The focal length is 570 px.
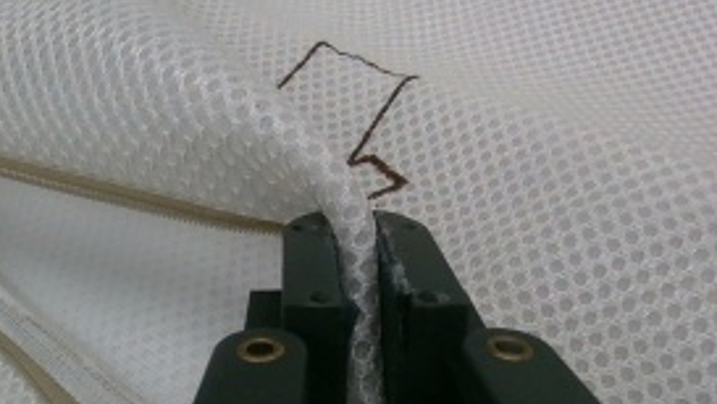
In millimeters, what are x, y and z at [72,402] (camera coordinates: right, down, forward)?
(-57, 40, 108)

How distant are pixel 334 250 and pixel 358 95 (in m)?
0.090

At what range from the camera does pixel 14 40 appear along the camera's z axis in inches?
4.59

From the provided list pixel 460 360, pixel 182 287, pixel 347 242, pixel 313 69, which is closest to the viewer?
pixel 460 360

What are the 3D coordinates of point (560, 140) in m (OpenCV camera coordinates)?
(0.049, -0.015, 0.145)

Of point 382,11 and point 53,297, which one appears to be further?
point 382,11

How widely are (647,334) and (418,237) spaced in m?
0.044

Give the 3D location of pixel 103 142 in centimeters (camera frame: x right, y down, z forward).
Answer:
(-5.0, -1.2, 11.0)

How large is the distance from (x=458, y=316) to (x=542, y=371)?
0.013 meters

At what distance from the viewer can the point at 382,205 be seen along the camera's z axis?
0.145m

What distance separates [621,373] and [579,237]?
0.030 meters

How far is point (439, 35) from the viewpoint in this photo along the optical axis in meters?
0.197

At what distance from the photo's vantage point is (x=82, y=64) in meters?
0.109

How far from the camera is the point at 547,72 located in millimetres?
184

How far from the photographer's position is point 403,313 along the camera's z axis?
0.255ft

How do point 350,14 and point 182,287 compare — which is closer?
point 182,287

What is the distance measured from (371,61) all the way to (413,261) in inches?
4.34

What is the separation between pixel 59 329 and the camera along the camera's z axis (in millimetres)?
128

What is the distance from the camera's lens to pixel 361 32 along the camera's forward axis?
0.198 metres

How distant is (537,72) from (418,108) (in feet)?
0.148

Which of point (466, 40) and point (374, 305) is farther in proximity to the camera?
point (466, 40)

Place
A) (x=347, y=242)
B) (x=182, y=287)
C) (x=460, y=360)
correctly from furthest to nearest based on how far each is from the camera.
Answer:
(x=182, y=287)
(x=347, y=242)
(x=460, y=360)

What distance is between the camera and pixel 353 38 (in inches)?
7.68
